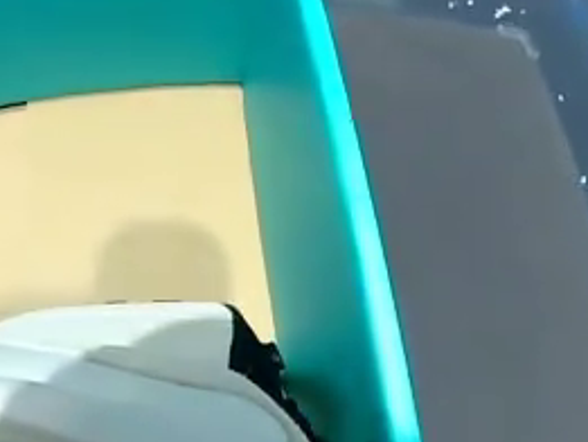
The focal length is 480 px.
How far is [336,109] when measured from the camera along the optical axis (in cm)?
15.5

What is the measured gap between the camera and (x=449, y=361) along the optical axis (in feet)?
0.92

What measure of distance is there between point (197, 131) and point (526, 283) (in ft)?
0.81

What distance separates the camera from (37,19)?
209 millimetres

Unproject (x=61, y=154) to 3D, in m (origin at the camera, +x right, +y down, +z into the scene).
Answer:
(-0.140, -0.043, 0.265)

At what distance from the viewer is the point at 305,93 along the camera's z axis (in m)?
0.17

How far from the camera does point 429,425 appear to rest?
263mm

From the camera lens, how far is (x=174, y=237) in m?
0.26

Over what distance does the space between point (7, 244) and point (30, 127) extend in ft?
0.25

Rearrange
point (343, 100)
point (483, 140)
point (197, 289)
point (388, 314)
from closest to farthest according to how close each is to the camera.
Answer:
point (388, 314)
point (343, 100)
point (197, 289)
point (483, 140)

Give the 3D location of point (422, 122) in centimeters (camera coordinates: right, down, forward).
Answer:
(9.3, -7.4, 33.8)

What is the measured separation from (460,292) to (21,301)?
270 mm

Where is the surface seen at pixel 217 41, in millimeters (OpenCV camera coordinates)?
(-45, -104, 261)

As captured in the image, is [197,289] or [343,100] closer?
[343,100]

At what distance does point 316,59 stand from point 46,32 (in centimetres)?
16.0

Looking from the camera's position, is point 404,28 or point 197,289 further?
point 404,28

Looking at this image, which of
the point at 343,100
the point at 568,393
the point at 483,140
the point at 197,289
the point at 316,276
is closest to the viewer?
the point at 343,100

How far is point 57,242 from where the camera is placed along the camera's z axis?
9.76 inches

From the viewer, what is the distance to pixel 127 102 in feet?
0.93

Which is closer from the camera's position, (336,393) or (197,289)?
(336,393)

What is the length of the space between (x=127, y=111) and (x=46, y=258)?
102 mm

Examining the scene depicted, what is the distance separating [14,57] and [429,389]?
31.7 centimetres

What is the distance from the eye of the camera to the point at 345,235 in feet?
0.48
